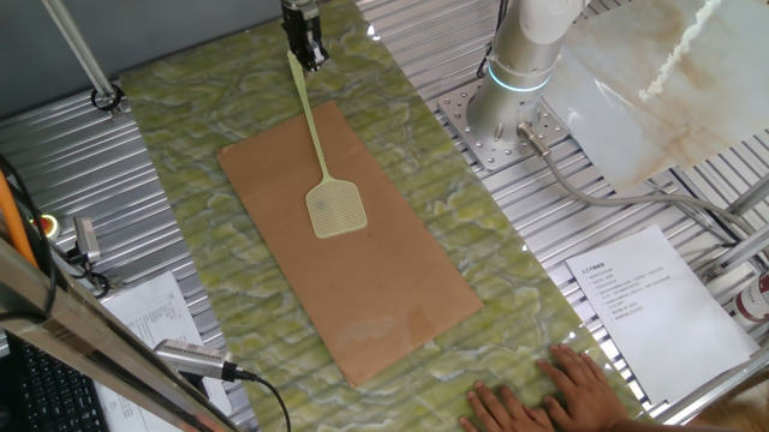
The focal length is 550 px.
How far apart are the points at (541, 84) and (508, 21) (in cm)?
16.0
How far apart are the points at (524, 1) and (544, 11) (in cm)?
3.8
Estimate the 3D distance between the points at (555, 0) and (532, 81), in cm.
19.5
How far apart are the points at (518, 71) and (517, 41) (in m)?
0.068
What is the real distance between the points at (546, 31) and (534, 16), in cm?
4.8
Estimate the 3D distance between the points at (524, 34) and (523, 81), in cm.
11.4
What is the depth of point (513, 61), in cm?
103.2
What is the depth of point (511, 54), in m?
1.023
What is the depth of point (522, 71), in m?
1.043
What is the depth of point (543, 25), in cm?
94.0
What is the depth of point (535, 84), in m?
1.078
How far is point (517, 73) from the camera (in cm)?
105.1
